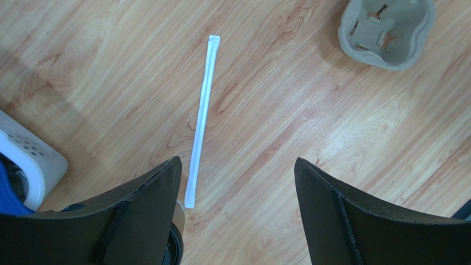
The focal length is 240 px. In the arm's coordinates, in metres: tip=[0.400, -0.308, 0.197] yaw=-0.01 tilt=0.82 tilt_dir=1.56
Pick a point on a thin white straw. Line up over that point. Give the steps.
Thin white straw: pixel (215, 38)
Going straight down, the gripper lands at: (238, 139)
Offset right in the image ≈ -0.031 m
Offset up in the image ≈ 0.136 m
Image right, in the arm's axes = (cos(yaw), sin(yaw)) = (cos(-0.01), sin(-0.01)) = (1.000, -0.010)
Image up, in the arm's axes = (-sin(yaw), cos(yaw)) = (0.010, 1.000)
Move = offset right · image right + offset up · image up = -0.031 · (1.000, -0.010) + 0.136 · (0.010, 1.000) = (-0.030, 0.136) m
New position = tip + move = (0.400, -0.308) + (-0.030, 0.136) = (0.370, -0.172) m
Distance to move = √((-0.030)² + 0.136²) = 0.139 m
Lined up before moving (within 0.02 m)? 0.139 ≥ 0.02, so no
